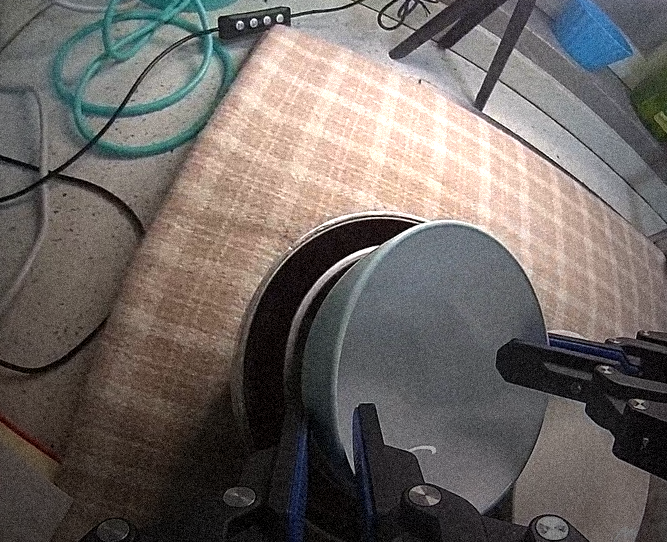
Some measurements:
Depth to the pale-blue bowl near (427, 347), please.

approx. 16.9 cm

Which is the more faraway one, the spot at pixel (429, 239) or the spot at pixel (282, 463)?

the spot at pixel (429, 239)

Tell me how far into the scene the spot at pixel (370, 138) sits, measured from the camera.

approx. 29.0 cm

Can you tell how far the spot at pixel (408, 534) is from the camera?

approx. 6.9 cm

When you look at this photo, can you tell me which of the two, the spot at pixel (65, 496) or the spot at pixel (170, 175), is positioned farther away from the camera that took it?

the spot at pixel (170, 175)

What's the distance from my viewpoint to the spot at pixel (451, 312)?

approx. 17.0 cm

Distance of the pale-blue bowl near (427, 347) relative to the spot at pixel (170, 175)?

approx. 19.9 cm

